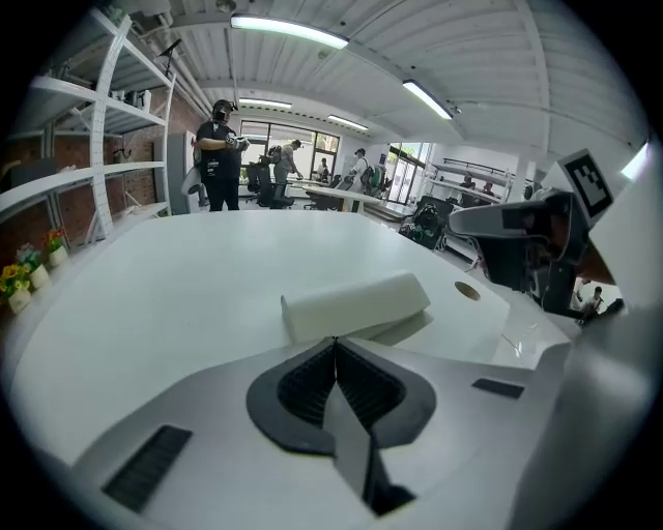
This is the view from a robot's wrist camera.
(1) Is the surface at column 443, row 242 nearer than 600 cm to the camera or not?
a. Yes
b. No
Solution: a
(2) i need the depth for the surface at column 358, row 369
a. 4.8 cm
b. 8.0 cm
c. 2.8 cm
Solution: b
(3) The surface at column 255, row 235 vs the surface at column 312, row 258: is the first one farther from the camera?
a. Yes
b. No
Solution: a
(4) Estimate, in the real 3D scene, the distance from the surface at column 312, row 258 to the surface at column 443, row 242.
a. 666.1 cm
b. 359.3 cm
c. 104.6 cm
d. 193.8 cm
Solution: b
